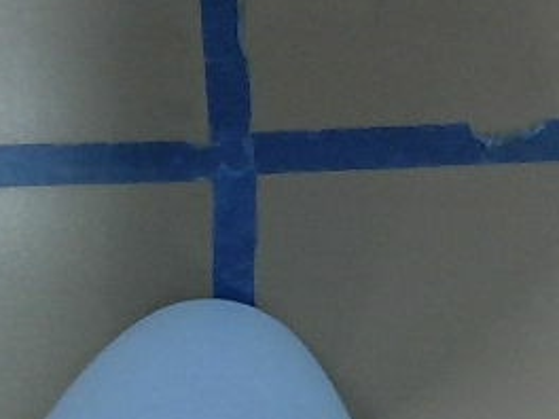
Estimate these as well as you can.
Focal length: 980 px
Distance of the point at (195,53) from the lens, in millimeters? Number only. 242
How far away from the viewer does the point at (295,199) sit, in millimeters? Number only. 251
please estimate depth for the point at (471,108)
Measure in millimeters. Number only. 245
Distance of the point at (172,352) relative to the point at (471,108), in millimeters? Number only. 96
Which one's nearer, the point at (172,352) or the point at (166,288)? point at (172,352)
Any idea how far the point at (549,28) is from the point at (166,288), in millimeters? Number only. 117
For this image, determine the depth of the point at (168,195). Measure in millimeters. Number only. 251
